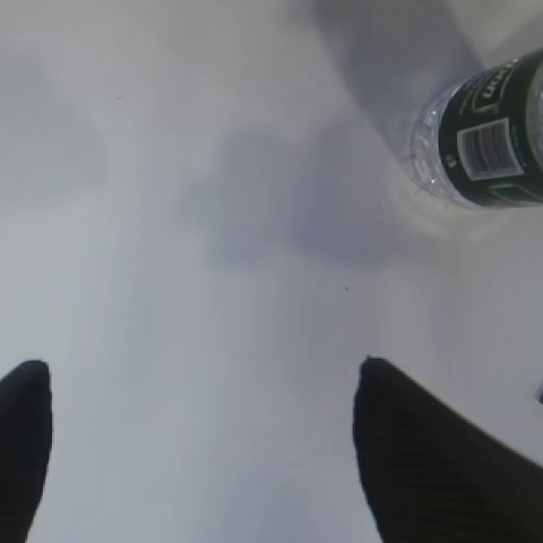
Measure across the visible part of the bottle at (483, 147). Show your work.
Actual size ≈ 5.5 cm
Edges: (483, 72), (483, 207)
Apparent size = 207 - 72 = 135 px
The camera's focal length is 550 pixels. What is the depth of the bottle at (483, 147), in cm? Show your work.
Distance = focal length · actual size / apparent size = 550 · 5.5 / 135 = 22.4 cm
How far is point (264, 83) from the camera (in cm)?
25.5
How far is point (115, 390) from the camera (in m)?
0.254
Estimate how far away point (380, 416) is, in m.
0.105
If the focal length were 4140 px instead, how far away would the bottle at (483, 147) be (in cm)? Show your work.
Distance = focal length · actual size / apparent size = 4140 · 5.5 / 135 = 168.7 cm
